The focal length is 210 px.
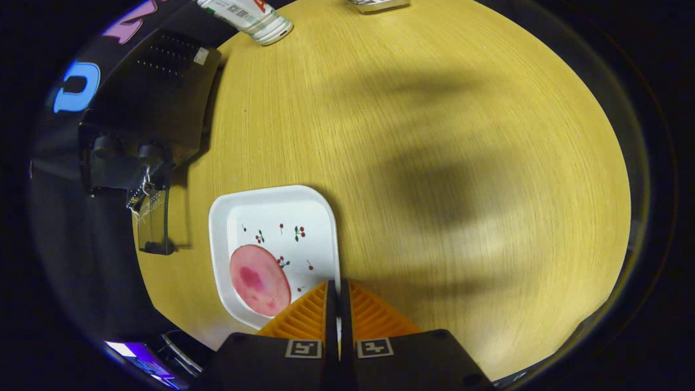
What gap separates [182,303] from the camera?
0.976ft

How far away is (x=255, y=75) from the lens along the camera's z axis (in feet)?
0.721

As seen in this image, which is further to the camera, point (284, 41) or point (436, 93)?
point (284, 41)

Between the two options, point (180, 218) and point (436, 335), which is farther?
point (180, 218)

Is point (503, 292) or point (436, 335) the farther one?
point (503, 292)

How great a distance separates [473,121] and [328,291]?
0.566 feet

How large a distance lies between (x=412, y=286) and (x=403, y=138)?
0.126m

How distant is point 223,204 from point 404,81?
0.220 m

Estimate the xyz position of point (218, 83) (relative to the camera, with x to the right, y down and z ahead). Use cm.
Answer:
(-21.4, -21.8, 26.0)

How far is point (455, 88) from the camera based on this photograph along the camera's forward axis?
0.430 ft

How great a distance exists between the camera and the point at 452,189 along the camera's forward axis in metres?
0.134

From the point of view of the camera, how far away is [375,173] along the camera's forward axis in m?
0.156

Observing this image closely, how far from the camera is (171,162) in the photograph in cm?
21.2

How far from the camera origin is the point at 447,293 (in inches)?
5.08

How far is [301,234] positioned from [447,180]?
0.123 meters

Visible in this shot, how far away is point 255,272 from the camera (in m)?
0.184

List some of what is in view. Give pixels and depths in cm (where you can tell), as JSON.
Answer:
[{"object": "round wooden table", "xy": [426, 150], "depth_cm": 14.2}, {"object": "white square plate", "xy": [283, 215], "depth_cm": 18.0}, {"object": "black toaster oven", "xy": [147, 104]}, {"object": "white can", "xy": [242, 12]}]

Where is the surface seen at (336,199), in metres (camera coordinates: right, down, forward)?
(-0.009, 0.003, 0.166)
